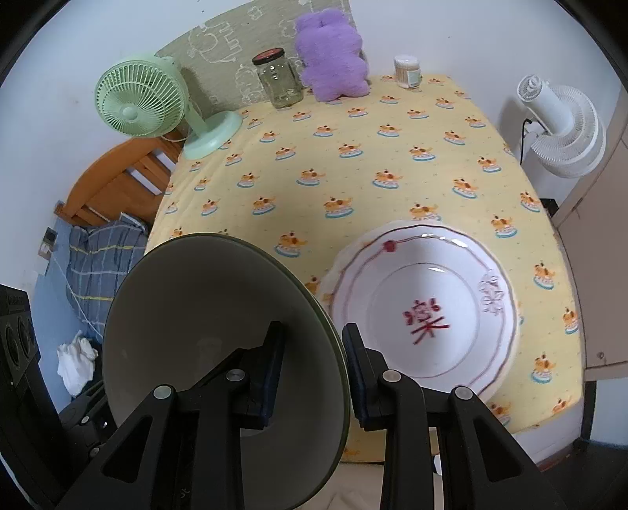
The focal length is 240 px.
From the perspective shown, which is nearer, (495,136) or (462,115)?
(495,136)

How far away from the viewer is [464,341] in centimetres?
19.3

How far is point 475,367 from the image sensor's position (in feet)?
0.556

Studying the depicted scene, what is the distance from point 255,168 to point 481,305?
0.403 metres

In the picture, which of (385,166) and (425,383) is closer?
(425,383)

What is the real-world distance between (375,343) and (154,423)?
20.6 cm

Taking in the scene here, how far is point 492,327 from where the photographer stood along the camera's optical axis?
0.176 metres

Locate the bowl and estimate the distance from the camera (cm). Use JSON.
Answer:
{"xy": [220, 314], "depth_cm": 13.0}

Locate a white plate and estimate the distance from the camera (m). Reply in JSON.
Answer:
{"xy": [424, 306], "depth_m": 0.220}

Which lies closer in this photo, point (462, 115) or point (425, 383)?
point (425, 383)

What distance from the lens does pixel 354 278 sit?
0.227m

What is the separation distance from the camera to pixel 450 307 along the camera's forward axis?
0.210 metres

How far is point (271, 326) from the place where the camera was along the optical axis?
109mm

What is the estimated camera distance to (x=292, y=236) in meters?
0.323

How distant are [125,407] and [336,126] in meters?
0.478

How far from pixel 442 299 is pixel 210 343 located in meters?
0.210

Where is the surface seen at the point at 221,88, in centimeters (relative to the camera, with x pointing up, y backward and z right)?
(47.1, -46.8, -23.7)

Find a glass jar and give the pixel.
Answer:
(279,82)

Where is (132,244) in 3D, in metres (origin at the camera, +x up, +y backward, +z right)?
(0.100, -0.800, -0.745)

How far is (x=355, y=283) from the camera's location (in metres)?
0.227
